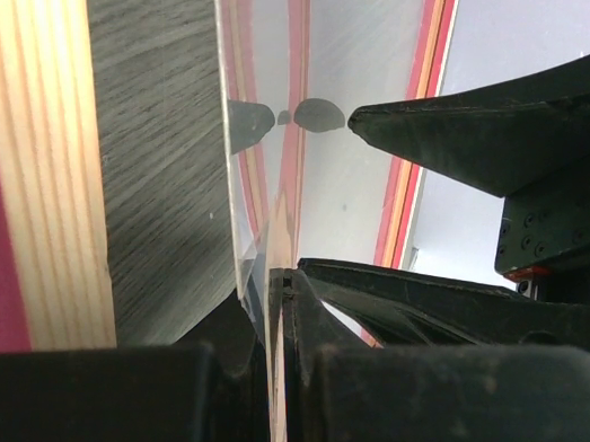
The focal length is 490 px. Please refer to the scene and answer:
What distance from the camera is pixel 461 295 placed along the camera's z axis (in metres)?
0.139

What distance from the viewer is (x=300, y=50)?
0.164m

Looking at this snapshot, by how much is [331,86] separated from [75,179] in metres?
0.137

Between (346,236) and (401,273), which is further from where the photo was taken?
(346,236)

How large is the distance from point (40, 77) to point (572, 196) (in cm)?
17.2

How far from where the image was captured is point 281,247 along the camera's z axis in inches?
7.72

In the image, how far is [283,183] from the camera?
7.24 inches

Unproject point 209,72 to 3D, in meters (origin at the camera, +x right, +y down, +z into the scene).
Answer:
(-0.021, -0.036, 0.116)

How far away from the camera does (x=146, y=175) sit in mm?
105

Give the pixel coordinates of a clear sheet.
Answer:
(265, 111)

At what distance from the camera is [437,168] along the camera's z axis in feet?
0.683

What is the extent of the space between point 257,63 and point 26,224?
0.284 feet

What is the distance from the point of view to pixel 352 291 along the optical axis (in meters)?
0.153

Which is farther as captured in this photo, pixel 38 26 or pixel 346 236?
pixel 346 236

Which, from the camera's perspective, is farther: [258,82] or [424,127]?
[424,127]

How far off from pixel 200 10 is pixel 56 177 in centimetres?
5.2

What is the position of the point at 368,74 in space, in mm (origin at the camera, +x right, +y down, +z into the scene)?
(36, -72, 240)

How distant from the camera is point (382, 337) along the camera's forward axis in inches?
6.73
